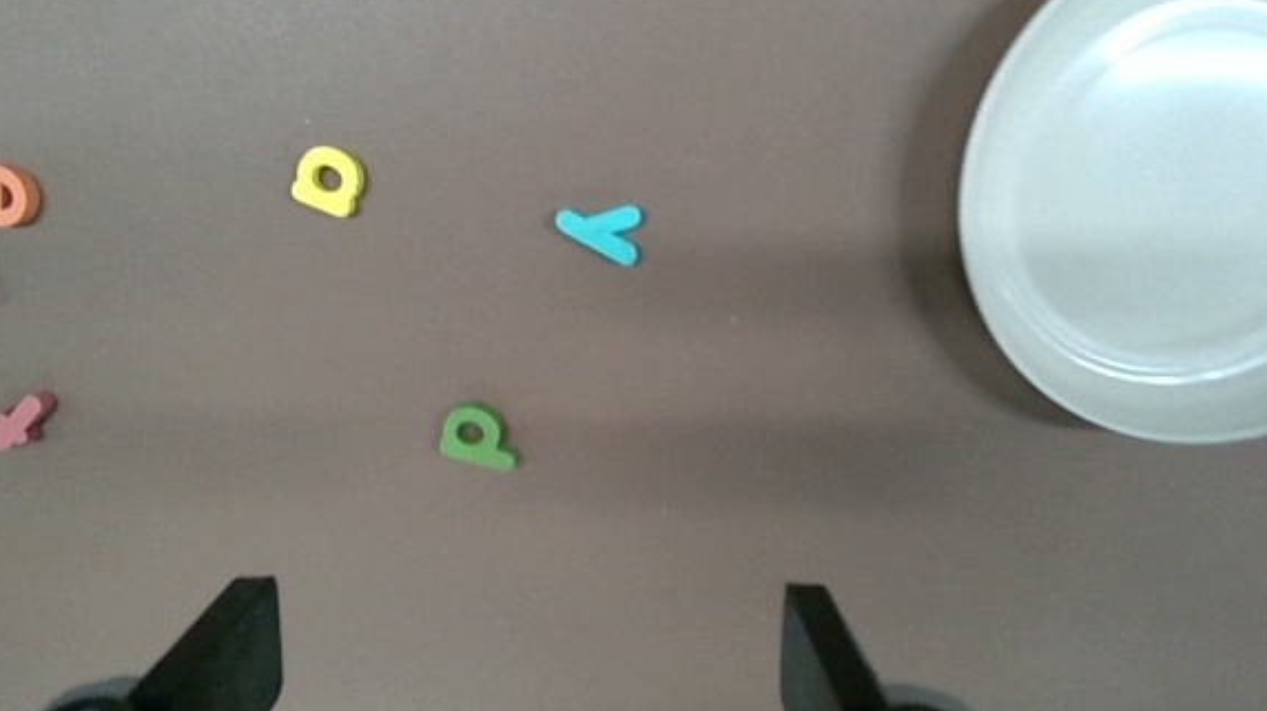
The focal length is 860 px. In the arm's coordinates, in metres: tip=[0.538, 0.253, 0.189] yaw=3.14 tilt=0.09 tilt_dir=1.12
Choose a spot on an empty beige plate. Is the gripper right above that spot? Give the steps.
Empty beige plate: at (1157, 198)
Where the gripper would land: (581, 344)
Gap right in the image ≈ 0.226 m
Gap up in the image ≈ 0.058 m
Image right, in the arm's axes = (cos(yaw), sin(yaw)) = (cos(3.14), sin(3.14)) = (-1.000, 0.002)
Image up, in the arm's axes = (-sin(yaw), cos(yaw)) = (-0.002, -1.000)
Move = gap right × image right + gap up × image up = 0.226 × (-1.000, 0.002) + 0.058 × (-0.002, -1.000) = (-0.226, -0.058) m
Goal = tip + move = (0.538, 0.253) + (-0.226, -0.058) = (0.312, 0.195) m
Length of the move = √((-0.226)² + (-0.058)²) = 0.233 m
Lined up (within 0.02 m)? 0.233 ≥ 0.02, so no
